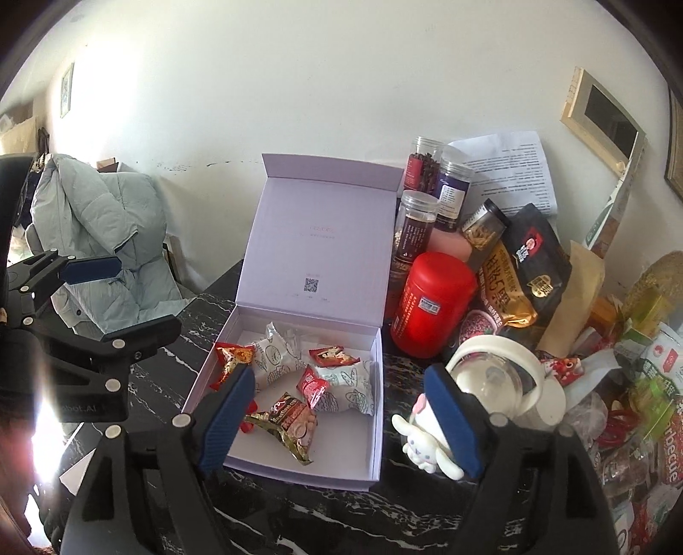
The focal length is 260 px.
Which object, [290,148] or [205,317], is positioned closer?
[205,317]

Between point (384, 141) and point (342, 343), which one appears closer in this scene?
point (342, 343)

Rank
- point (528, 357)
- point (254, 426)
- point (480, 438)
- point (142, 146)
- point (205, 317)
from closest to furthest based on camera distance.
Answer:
1. point (480, 438)
2. point (528, 357)
3. point (254, 426)
4. point (205, 317)
5. point (142, 146)

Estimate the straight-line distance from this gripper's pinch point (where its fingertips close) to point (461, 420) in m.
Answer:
0.067

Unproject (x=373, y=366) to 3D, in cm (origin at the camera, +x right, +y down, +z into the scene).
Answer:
(4.8, 9.9, 35.7)

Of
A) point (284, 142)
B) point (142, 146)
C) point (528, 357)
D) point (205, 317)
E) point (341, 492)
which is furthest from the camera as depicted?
point (142, 146)

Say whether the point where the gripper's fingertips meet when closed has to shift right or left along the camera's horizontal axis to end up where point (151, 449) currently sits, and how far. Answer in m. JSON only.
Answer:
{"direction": "left", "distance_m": 0.060}

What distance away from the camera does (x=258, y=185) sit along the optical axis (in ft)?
1.958

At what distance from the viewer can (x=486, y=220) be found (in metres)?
0.377

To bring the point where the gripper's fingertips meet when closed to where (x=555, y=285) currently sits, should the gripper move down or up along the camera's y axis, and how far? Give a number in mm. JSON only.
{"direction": "up", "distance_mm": 48}

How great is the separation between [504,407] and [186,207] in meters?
0.920

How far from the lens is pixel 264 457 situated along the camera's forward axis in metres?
0.263

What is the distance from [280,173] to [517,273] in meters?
0.400

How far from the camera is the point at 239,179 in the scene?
0.603 metres

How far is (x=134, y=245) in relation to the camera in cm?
64.5

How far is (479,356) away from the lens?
0.713ft

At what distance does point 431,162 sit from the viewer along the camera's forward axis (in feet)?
1.297

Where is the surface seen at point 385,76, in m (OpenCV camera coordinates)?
(0.088, -0.417, 0.365)

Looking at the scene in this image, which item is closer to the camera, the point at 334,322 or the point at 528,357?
the point at 528,357

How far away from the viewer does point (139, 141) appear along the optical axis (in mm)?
619

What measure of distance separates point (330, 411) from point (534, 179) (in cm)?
51.5

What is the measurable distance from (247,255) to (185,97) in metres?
0.593

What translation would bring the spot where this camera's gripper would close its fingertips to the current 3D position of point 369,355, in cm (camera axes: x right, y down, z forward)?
(4.6, 5.9, 27.6)

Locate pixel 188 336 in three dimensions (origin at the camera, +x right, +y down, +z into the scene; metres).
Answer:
(-0.257, 0.069, 0.389)

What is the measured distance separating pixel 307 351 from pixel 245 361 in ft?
0.359

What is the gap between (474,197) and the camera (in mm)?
413

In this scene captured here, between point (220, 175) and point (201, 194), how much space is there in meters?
0.107
